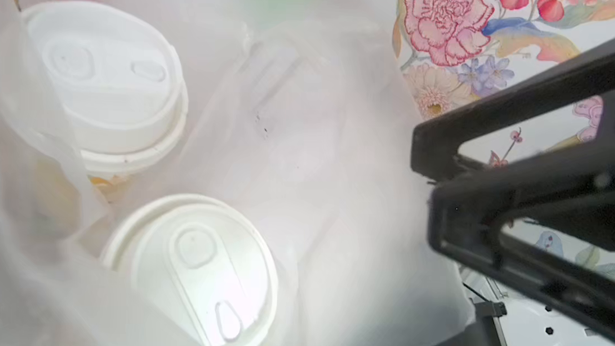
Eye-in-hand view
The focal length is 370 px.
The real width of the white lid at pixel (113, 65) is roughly 5 cm.
